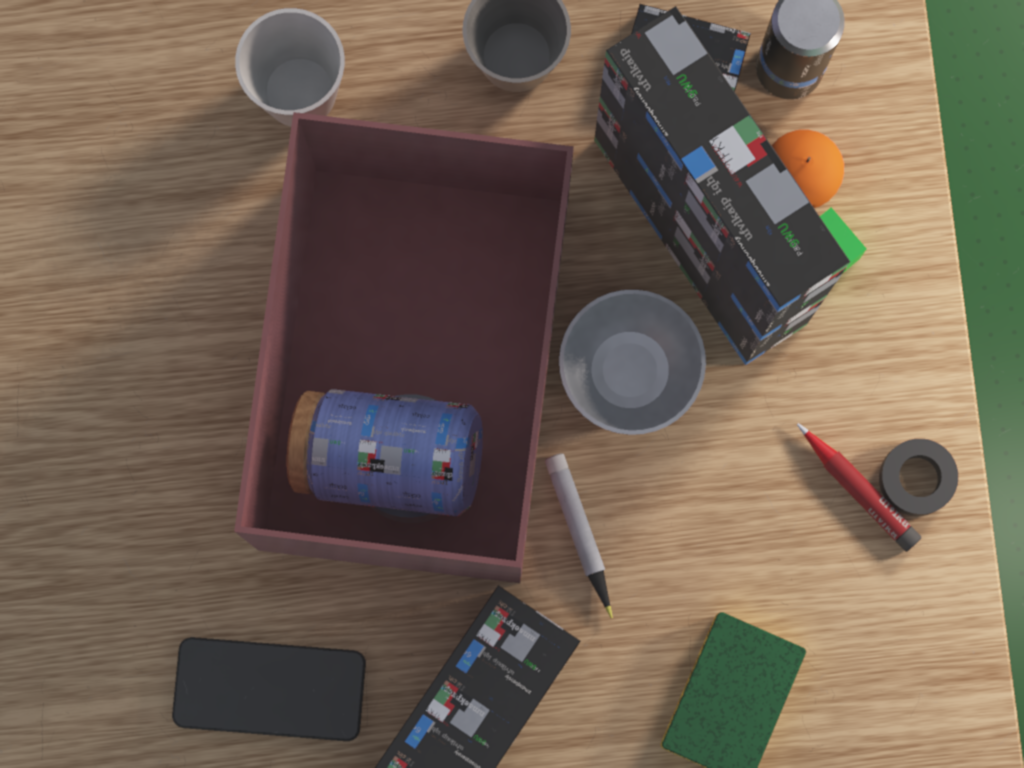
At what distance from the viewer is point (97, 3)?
201.3 centimetres

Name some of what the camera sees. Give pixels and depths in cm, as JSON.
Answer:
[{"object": "cup", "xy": [516, 40], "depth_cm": 200.4}]

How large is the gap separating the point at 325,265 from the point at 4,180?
0.258 m

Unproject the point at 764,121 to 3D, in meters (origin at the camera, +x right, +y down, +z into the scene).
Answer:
(0.196, -0.203, 1.999)

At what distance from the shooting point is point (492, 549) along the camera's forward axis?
1.950 m

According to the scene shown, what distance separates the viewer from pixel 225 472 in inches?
77.20

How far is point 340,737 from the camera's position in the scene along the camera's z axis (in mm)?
1925

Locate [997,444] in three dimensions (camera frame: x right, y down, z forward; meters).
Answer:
(0.493, 0.061, 2.622)

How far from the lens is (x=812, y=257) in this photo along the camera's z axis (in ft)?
5.638

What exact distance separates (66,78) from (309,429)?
374mm

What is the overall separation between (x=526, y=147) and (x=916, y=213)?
345 millimetres

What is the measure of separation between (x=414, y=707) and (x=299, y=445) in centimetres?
23.5

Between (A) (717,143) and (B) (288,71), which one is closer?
(A) (717,143)

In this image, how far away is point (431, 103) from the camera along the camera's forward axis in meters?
2.001

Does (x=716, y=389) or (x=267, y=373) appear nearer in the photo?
(x=267, y=373)

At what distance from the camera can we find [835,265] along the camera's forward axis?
171.8 cm

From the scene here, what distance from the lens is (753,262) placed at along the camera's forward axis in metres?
1.718

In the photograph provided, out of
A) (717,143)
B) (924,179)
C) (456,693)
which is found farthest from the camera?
(924,179)
